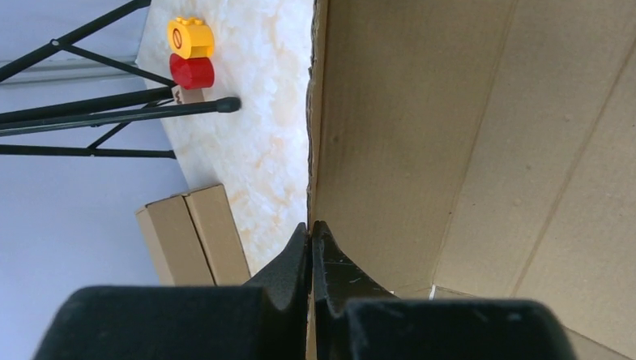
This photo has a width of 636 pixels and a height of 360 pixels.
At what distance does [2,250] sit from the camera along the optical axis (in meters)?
0.487

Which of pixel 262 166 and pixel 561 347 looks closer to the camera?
pixel 561 347

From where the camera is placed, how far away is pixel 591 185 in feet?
0.610

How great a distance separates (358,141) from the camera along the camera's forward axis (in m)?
0.172

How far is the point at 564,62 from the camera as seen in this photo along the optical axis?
0.176 metres

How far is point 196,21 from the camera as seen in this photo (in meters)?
0.421

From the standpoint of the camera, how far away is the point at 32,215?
519 millimetres

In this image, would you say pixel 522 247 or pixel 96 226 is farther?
pixel 96 226

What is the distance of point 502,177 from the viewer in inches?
8.03

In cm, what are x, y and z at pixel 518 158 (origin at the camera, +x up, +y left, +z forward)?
(1.2, -11.3, 19.7)

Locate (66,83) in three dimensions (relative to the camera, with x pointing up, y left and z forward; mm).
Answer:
(169, 445, 607)

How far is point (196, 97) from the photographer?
0.477m

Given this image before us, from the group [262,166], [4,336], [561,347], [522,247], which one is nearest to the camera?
[561,347]

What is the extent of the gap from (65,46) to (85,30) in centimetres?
4.3

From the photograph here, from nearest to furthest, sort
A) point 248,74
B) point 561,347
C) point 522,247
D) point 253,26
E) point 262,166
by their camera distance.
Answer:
point 561,347 → point 522,247 → point 253,26 → point 248,74 → point 262,166

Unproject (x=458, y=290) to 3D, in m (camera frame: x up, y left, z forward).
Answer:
(-0.076, -0.097, 0.240)

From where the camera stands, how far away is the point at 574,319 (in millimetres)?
208

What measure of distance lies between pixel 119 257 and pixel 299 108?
0.430 meters

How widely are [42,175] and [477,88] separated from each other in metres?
0.632

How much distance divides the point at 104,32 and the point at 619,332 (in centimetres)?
71.2

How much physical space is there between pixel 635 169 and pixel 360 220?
137mm

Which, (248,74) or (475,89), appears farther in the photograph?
(248,74)

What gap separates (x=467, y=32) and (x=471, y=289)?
0.534ft
